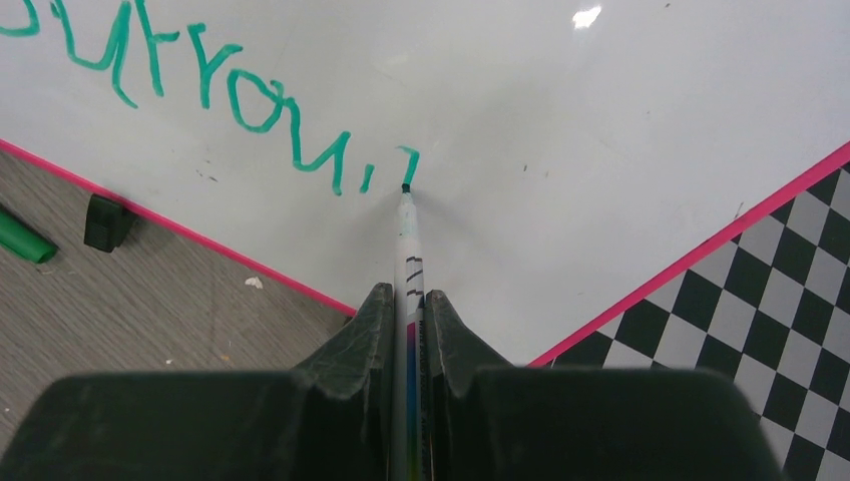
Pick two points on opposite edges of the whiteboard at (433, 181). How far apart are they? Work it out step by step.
Physical span ≈ 30.1 cm
Opposite edges: (88, 181), (789, 181)
Span in the image = 789 - 88 = 701 px
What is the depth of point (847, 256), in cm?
35.1
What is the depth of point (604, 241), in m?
0.181
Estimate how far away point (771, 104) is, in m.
0.136
